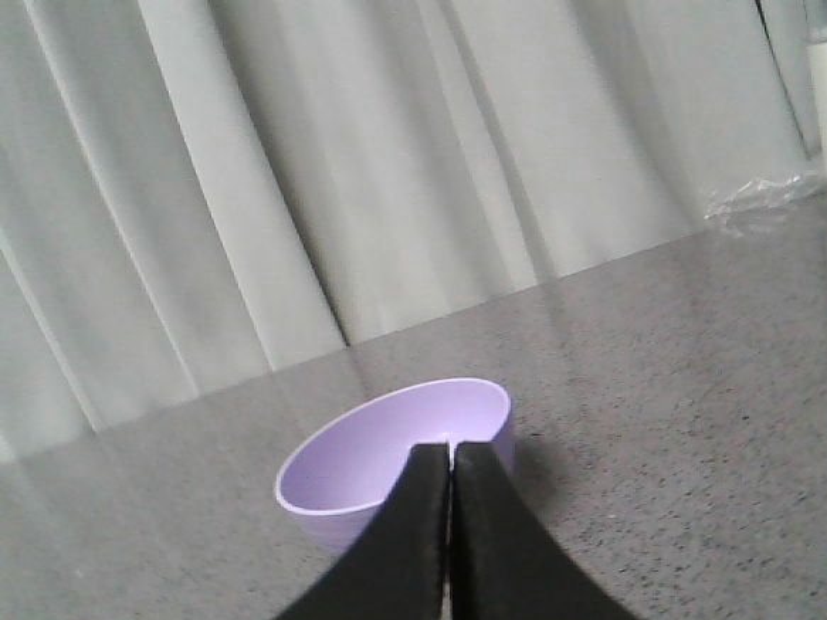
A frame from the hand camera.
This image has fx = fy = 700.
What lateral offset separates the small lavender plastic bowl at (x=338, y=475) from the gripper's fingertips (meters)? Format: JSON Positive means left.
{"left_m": 0.065}
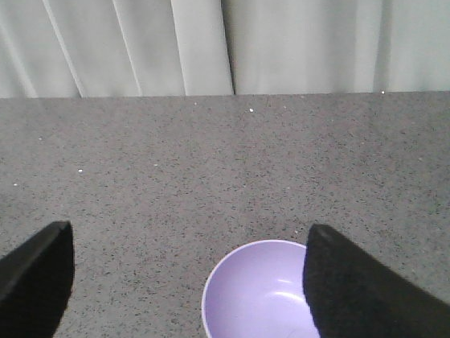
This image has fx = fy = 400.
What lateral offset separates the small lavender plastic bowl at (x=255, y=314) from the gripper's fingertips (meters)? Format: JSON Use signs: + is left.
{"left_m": -0.064}
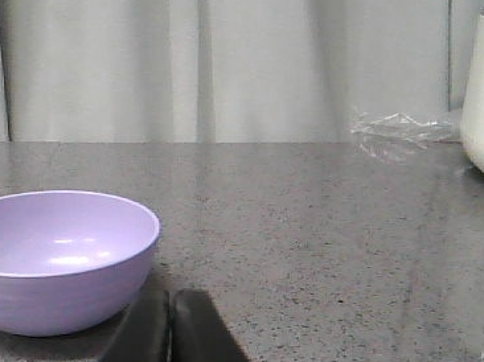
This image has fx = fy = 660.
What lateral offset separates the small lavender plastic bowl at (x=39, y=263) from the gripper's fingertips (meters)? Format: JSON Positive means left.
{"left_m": 0.086}
